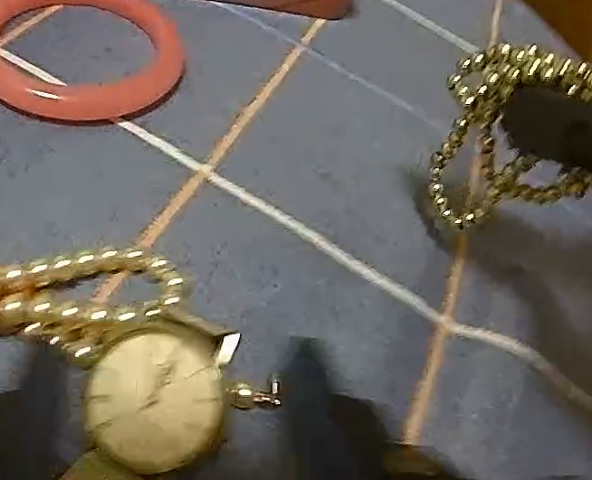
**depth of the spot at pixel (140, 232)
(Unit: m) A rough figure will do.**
around 0.15 metres

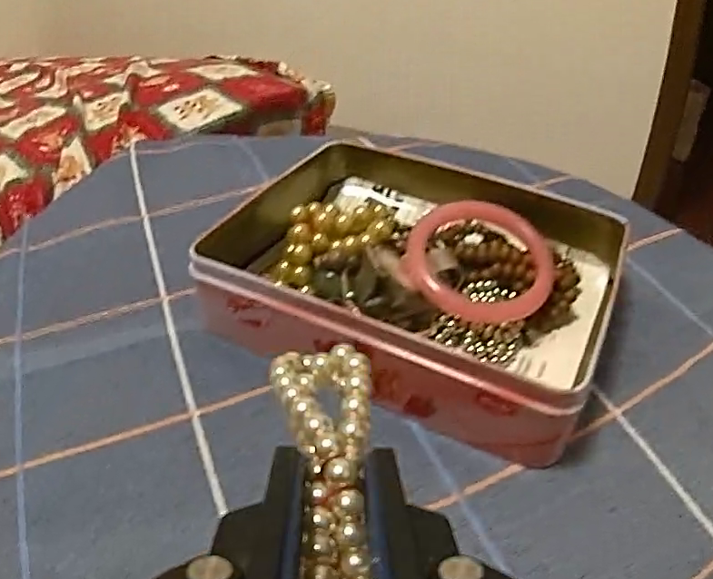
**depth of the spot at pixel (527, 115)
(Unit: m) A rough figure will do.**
around 1.35 metres

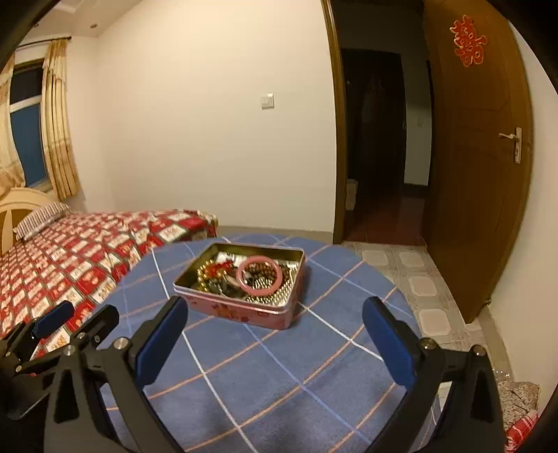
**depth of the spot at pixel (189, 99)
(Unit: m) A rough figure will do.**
around 1.27 metres

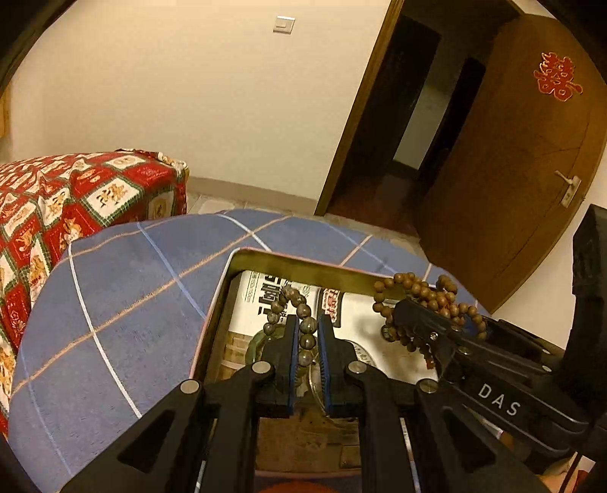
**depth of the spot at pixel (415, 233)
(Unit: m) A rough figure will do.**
around 1.65 metres

